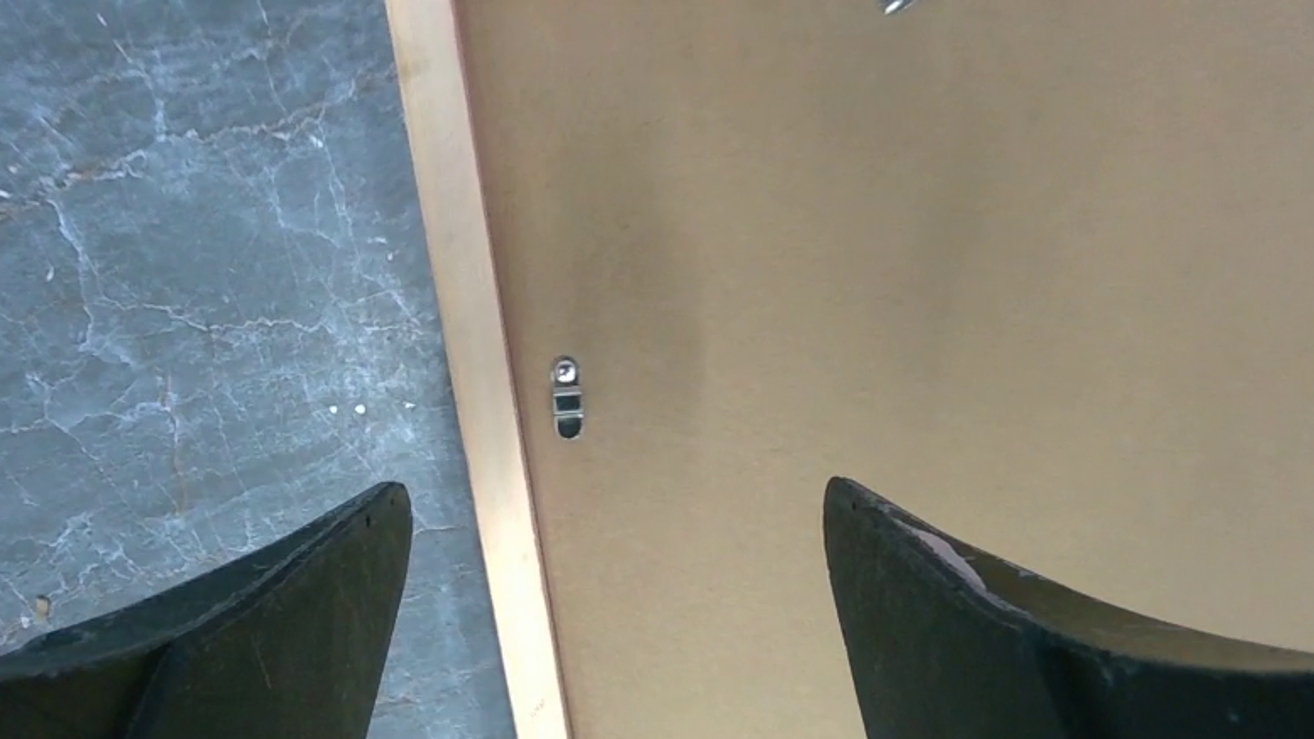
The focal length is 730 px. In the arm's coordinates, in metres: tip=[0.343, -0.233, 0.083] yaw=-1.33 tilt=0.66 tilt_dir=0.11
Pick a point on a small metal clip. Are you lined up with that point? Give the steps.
Small metal clip: at (565, 367)
Where the gripper would land, going straight down: (592, 417)
Error right in the picture ≈ -0.008 m
Error up in the picture ≈ 0.015 m
Picture right, in the arm's axes = (cos(yaw), sin(yaw)) = (cos(-1.33), sin(-1.33)) = (0.238, -0.971)
Picture up, in the arm's axes = (-sin(yaw), cos(yaw)) = (0.971, 0.238)
Move = error right * picture right + error up * picture up = -0.008 * (0.238, -0.971) + 0.015 * (0.971, 0.238) = (0.013, 0.011) m
New position = tip + move = (0.343, -0.233) + (0.013, 0.011) = (0.356, -0.222) m
Length of the move = sqrt(0.013^2 + 0.011^2) = 0.017 m
Lined up (within 0.02 m)? 0.017 < 0.02, so yes
